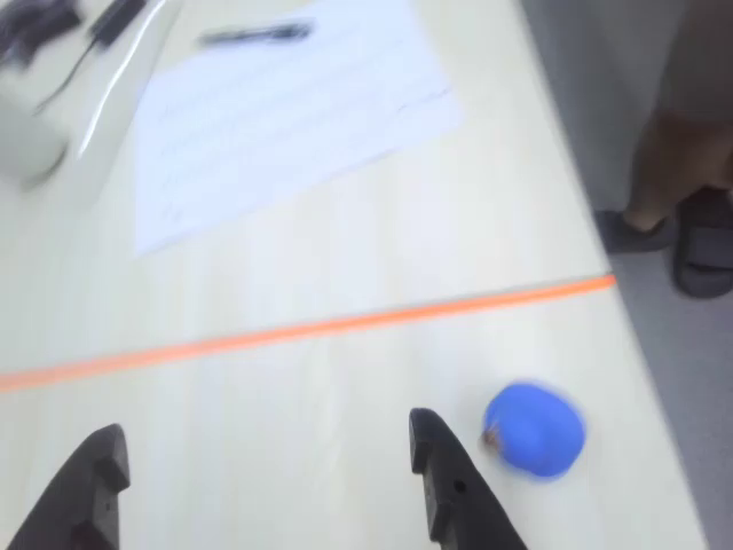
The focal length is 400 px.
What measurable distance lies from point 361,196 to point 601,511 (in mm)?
246

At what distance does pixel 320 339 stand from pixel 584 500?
0.571 feet

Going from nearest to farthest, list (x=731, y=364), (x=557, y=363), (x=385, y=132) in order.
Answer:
1. (x=557, y=363)
2. (x=385, y=132)
3. (x=731, y=364)

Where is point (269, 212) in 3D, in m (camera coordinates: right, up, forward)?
(-0.054, 0.074, 0.333)

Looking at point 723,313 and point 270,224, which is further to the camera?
point 723,313

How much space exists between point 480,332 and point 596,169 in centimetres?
93.7

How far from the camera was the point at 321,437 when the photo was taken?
25.5 cm

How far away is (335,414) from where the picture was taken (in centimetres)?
25.8

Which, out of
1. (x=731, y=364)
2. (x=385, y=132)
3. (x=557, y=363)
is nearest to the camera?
(x=557, y=363)

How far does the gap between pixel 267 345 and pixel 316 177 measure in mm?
145

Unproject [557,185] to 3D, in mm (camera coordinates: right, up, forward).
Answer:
(150, 78, 268)

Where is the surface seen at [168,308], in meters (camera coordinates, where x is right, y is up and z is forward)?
(-0.137, -0.006, 0.329)

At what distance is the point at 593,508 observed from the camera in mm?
196

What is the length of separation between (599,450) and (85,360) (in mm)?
369

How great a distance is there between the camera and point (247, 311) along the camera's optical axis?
308mm

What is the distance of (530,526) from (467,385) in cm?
7.6

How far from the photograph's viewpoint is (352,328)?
0.278m

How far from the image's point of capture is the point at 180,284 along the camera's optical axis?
334mm

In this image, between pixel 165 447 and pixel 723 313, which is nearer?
pixel 165 447

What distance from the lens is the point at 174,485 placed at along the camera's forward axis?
0.885 ft

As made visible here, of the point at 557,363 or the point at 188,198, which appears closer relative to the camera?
the point at 557,363

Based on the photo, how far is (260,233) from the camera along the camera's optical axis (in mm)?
329

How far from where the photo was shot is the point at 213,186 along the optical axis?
14.16 inches
